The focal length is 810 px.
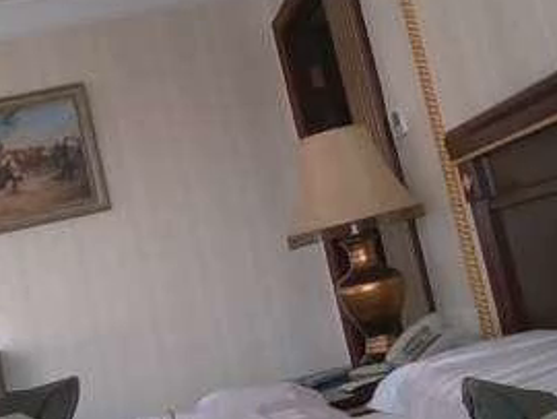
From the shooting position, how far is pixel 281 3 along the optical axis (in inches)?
140.16

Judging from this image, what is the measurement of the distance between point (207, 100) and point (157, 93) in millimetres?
232

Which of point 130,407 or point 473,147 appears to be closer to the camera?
point 473,147

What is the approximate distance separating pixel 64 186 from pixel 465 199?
2.112m

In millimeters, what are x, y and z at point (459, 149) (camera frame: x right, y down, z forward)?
(448, -150, 2046)

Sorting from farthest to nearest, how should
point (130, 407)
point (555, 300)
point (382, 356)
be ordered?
point (130, 407) > point (382, 356) > point (555, 300)

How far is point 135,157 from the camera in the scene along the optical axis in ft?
12.067

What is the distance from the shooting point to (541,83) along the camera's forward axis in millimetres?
1630

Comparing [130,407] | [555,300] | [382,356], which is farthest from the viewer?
[130,407]

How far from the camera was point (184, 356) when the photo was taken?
3.607 m

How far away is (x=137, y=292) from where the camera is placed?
3.606 metres

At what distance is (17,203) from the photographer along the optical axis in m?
3.553

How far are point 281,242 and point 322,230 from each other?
136.0 centimetres

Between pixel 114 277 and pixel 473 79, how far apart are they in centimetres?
207.1

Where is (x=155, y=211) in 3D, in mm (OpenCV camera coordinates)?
(-563, 9, 3665)

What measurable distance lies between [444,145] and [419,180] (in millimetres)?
398

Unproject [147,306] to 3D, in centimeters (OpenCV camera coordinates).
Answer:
(-59.1, 43.5, 360.6)

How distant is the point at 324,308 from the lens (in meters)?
3.741

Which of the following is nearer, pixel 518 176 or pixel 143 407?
pixel 518 176

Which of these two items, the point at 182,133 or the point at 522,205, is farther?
the point at 182,133

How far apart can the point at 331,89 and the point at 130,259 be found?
119.1 centimetres

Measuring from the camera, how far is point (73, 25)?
3.698 meters

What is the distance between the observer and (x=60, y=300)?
3.542 metres
